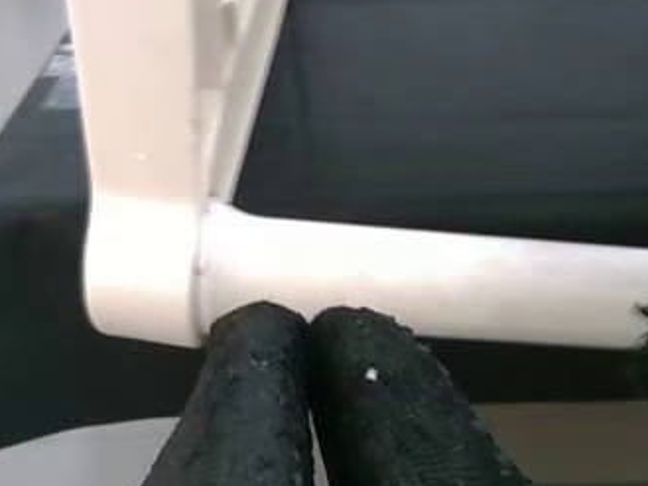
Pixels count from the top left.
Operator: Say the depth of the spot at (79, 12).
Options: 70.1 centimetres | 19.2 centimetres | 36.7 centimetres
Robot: 19.2 centimetres
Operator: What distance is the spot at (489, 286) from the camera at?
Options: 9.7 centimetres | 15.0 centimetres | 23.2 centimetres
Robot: 23.2 centimetres
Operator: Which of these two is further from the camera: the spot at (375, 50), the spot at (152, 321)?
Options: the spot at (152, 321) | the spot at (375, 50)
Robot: the spot at (375, 50)
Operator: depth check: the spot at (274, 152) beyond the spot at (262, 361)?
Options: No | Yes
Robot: Yes
